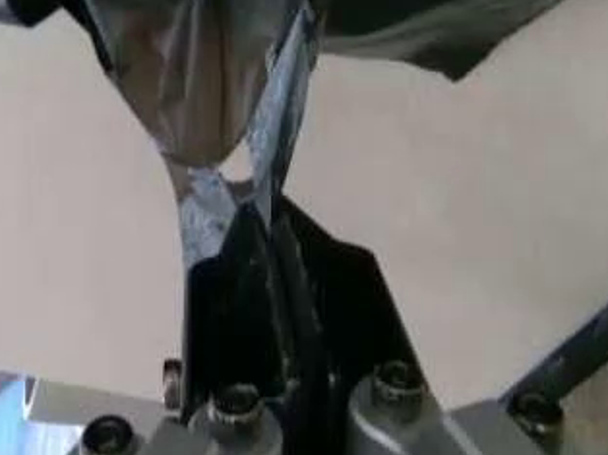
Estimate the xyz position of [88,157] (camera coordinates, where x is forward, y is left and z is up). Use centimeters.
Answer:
(40.9, 14.7, 3.5)

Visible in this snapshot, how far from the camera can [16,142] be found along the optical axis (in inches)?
15.37

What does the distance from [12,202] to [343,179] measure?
0.24m

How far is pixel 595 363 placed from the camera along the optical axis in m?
0.66

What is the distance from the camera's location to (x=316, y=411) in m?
0.10

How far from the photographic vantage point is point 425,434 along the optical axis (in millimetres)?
88

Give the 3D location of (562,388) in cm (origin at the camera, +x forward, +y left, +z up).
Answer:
(68.2, -25.6, -12.2)

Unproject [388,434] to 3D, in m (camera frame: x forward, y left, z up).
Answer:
(0.093, -0.012, -0.022)

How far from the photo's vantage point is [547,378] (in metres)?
0.68

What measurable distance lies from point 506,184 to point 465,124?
0.217 ft

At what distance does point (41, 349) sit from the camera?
0.54m

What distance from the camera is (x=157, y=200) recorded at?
17.50 inches

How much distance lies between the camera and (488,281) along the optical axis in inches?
22.22

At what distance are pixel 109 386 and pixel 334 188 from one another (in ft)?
0.94

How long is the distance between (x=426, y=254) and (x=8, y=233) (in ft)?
1.08

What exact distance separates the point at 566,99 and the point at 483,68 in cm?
6.6

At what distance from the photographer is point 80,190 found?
0.43 m
